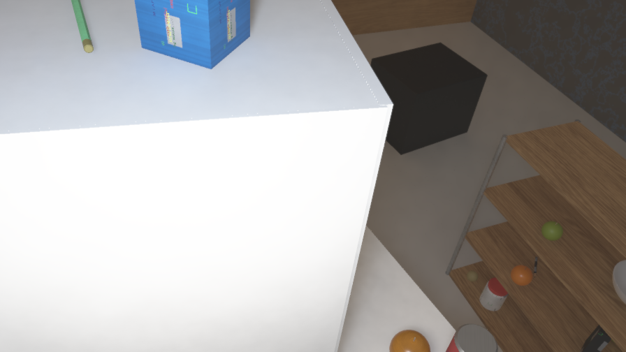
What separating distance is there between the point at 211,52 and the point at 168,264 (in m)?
0.21

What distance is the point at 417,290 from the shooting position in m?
1.08

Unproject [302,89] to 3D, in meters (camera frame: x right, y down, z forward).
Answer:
(-0.009, -0.076, 0.456)

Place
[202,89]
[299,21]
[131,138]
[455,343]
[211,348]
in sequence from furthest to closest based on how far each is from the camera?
1. [455,343]
2. [211,348]
3. [299,21]
4. [202,89]
5. [131,138]

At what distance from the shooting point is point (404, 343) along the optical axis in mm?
914

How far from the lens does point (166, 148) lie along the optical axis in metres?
0.42

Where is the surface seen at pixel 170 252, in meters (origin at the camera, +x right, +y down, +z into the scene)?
(-0.140, 0.075, 0.506)

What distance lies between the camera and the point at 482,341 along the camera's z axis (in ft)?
2.89

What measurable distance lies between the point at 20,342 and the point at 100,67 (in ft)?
1.02

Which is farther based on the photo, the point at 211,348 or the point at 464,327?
the point at 464,327

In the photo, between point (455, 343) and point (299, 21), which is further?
point (455, 343)

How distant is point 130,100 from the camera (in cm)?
42.3

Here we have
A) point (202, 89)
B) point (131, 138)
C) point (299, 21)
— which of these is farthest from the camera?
point (299, 21)

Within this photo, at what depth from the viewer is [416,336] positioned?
0.93m

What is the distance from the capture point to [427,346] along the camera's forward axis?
91.9cm

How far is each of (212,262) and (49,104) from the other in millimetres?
217

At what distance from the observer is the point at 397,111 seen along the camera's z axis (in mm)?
2674

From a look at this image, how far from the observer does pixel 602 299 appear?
60.62 inches

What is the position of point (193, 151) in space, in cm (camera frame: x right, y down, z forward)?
(-9.9, -2.0, 43.0)

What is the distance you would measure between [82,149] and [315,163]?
0.640ft

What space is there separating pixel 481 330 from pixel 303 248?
19.51 inches

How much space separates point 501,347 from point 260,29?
1794 millimetres
